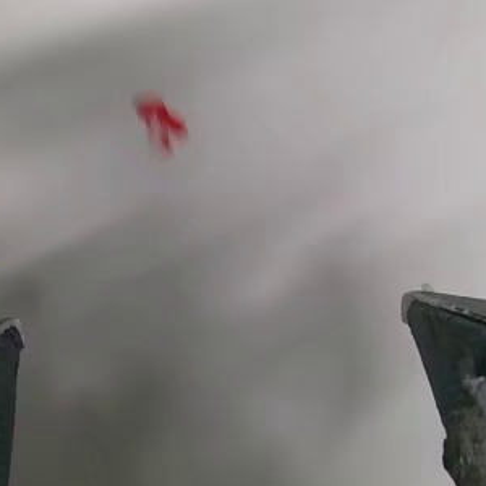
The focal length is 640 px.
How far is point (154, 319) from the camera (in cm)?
14.8
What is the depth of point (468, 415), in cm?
8.4
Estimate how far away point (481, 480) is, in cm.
8.1
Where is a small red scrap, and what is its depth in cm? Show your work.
Pixel: (162, 120)
Edges: (136, 100), (178, 142)
Size in pixels = sqrt((178 - 136)^2 + (142 - 100)^2) = 59 px
Real size ≈ 1.6 cm
Distance from the camera = focal length * real size / size in pixels = 640 * 1.6 / 59 = 17.4 cm
